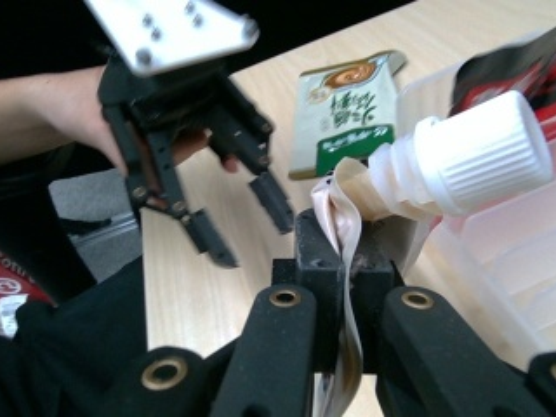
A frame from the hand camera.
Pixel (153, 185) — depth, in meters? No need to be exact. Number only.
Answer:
0.22
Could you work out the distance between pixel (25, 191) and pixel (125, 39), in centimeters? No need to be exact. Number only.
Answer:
29
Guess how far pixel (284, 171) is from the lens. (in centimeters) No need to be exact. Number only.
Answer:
36
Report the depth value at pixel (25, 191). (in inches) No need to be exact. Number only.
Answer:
15
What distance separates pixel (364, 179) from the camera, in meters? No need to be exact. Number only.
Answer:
0.09
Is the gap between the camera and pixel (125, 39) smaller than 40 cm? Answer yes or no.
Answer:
Yes.
